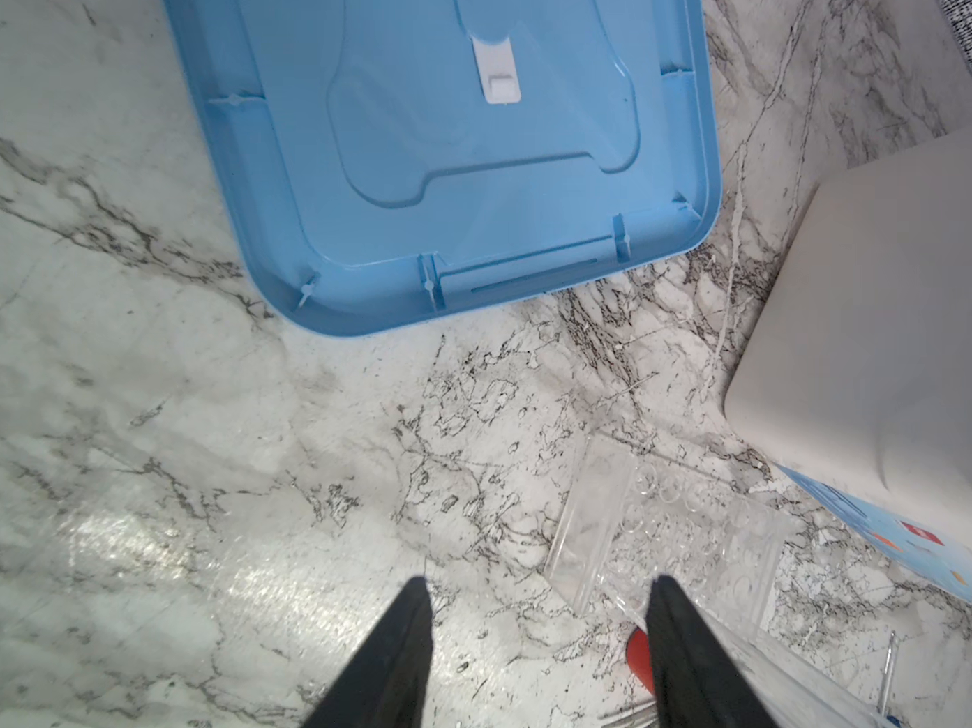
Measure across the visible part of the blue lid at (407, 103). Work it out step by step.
Physical span ≈ 24.6 cm
Edges: (202, 126), (707, 70)
Apparent span = √((707 - 202)² + (126 - 70)²) = 508 px
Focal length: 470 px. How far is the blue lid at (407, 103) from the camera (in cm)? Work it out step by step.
Distance from the camera = focal length · physical span / apparent span = 470 · 24.6 / 508 = 22.8 cm
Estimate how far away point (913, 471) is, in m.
0.192
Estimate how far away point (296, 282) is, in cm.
19.0
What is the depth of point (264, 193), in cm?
18.2
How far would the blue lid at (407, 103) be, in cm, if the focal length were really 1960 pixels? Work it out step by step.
Distance from the camera = focal length · physical span / apparent span = 1960 · 24.6 / 508 = 94.9 cm
